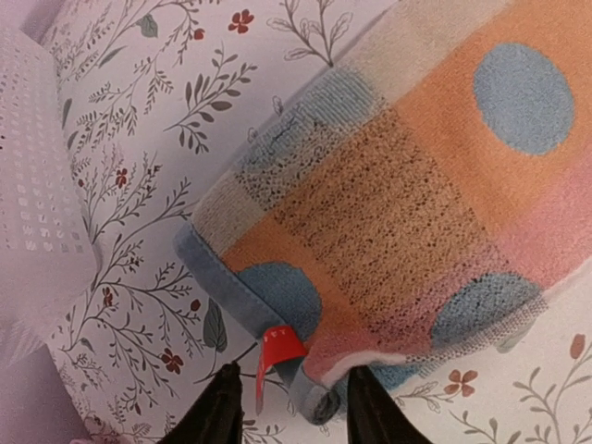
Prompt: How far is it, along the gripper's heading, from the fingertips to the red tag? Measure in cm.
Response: Approximately 2.2cm

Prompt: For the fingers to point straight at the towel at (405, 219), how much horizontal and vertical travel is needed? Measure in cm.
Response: Right by 4.0cm and up by 4.0cm

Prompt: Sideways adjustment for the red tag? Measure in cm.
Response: Left by 0.5cm

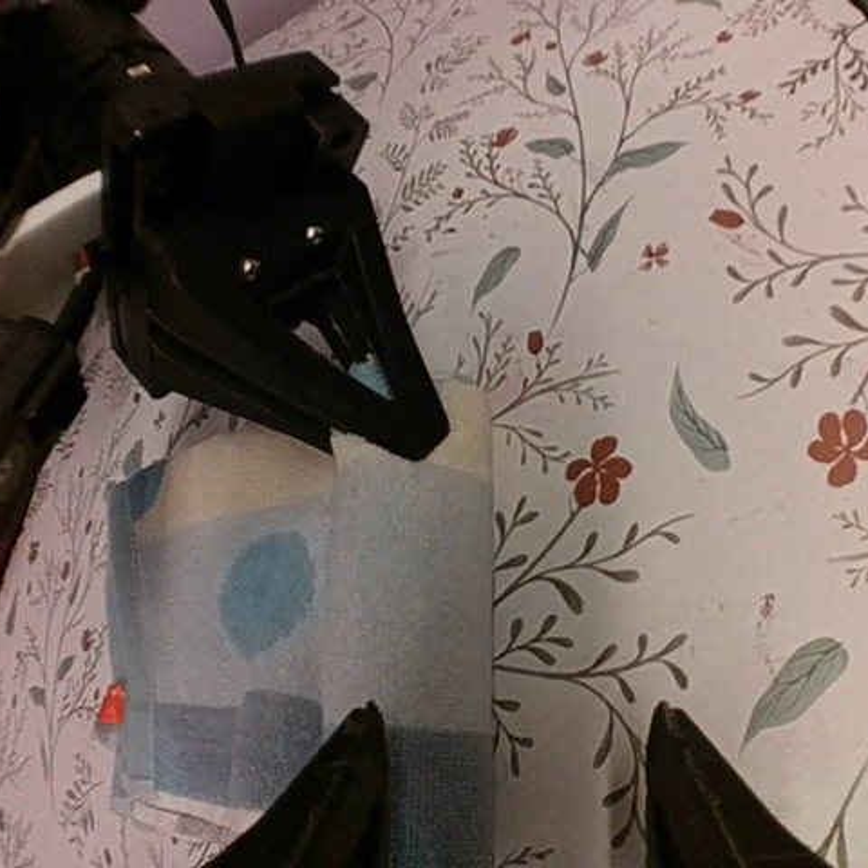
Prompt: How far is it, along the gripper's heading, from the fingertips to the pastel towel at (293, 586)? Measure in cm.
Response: Approximately 6.5cm

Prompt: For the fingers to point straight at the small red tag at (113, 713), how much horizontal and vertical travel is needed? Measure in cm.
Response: Left by 16.5cm and down by 10.3cm

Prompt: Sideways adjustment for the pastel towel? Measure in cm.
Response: Left by 6.3cm

